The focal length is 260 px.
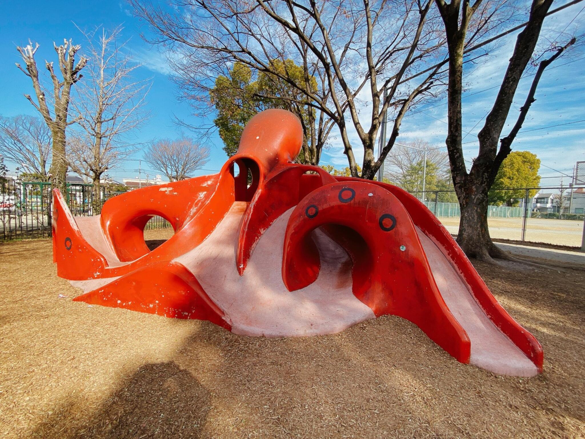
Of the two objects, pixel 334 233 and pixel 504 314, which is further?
pixel 334 233

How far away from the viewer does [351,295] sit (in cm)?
328

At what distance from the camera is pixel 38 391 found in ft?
6.51

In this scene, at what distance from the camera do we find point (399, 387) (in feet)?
6.81

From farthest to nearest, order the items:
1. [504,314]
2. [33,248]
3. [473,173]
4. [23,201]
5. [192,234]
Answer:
[23,201]
[33,248]
[473,173]
[192,234]
[504,314]

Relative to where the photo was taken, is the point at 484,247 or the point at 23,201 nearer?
the point at 484,247

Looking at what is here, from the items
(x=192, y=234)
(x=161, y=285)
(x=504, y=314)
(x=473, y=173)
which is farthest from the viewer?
(x=473, y=173)

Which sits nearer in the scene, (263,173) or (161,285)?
(161,285)

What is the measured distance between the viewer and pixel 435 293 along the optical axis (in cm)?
261

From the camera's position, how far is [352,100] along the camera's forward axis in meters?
8.59

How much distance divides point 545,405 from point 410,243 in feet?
5.06

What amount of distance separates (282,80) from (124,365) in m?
13.4

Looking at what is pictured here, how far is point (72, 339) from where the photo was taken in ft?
8.80

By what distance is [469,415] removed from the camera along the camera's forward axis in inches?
72.4

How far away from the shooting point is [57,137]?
10766 millimetres

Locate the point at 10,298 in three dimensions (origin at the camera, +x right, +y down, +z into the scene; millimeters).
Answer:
(-3998, 1123, 3754)

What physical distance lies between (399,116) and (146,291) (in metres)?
8.78

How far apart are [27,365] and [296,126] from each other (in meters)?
5.08

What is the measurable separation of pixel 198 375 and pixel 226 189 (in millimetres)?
3092

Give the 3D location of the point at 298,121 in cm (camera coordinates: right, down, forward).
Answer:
(12, -210, 564)

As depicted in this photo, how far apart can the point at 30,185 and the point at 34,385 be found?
11029 millimetres

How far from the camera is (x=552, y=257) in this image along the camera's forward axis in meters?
7.87

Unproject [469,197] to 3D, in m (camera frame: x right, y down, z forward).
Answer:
(4.33, -0.53, 6.48)
